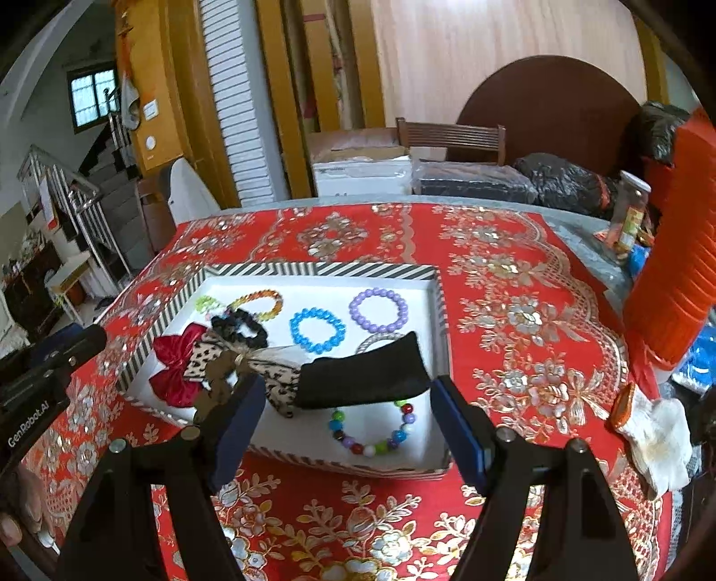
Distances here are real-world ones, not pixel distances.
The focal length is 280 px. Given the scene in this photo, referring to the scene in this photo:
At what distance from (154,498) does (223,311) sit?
0.251 m

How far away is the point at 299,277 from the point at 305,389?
17.2 centimetres

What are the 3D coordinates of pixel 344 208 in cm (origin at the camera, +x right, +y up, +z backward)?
(-0.2, 20.6, -55.5)

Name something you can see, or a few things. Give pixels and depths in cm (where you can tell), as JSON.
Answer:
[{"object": "black pouch", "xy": [363, 373], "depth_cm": 21.2}, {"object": "jar", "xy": [629, 215]}, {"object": "leopard bow", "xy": [264, 371]}, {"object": "white cloth", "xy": [658, 440]}, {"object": "striped-rim white tray", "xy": [322, 269], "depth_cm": 33.8}, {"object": "red bow", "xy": [175, 371], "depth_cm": 24.2}]

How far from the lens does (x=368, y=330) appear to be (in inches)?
11.29

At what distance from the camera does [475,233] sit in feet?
1.414

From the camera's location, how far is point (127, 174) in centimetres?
234.7

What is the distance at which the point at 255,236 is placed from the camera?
51.4cm

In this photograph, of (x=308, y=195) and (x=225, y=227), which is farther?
(x=308, y=195)

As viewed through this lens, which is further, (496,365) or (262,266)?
(262,266)

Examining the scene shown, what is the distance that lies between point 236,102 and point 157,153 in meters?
0.469

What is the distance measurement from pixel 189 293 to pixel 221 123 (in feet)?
3.373

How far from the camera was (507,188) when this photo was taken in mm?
556

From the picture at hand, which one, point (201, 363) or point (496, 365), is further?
point (201, 363)

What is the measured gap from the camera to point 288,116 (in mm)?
888

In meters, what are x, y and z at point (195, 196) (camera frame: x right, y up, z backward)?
(-0.650, 0.476, -0.993)

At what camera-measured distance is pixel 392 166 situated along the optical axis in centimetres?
61.3

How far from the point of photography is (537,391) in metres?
0.205
